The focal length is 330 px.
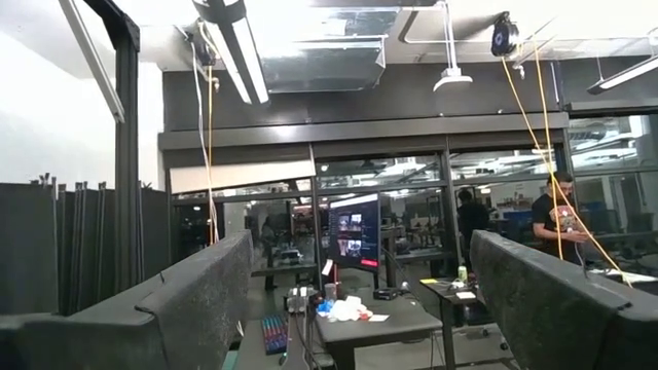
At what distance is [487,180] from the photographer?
3862 millimetres

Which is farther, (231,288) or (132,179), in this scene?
(132,179)

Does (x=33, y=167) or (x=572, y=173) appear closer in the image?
(x=33, y=167)

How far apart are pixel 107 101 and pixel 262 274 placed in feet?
9.933

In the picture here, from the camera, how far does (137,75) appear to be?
785mm

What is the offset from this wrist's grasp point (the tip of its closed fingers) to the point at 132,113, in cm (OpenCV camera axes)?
(-47.0, -18.1, 63.3)

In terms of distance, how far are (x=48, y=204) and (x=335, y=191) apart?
7.985 ft

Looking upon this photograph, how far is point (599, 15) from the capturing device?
316.7 cm

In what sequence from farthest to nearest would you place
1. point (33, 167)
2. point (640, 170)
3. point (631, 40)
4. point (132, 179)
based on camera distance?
point (640, 170) → point (631, 40) → point (33, 167) → point (132, 179)

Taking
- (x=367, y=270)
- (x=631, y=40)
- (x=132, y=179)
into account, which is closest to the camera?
(x=132, y=179)

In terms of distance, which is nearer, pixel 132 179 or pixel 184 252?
pixel 132 179

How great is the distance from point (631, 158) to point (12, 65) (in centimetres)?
615.9

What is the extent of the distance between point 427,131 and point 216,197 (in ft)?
8.055

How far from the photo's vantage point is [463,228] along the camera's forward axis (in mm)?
3764

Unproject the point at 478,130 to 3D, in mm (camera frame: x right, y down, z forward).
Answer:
(1640, -642, 3830)

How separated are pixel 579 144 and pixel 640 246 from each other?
139.5 cm

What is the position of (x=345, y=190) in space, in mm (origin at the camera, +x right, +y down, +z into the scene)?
(107, 55, 3709)

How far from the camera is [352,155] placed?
12.235 ft

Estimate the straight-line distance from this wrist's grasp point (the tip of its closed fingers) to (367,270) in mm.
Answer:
1301

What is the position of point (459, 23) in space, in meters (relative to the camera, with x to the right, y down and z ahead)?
(1.171, -1.554, 3.158)

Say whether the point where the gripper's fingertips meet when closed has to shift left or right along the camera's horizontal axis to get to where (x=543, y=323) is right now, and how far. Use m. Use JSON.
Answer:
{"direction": "right", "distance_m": 0.037}

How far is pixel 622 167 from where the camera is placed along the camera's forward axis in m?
4.058

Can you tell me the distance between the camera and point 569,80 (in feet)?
12.995

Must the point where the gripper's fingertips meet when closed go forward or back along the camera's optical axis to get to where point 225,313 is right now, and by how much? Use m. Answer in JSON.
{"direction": "back", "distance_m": 0.024}

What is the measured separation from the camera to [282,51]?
3010 mm

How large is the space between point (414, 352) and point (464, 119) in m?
2.562

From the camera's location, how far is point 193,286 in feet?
0.229
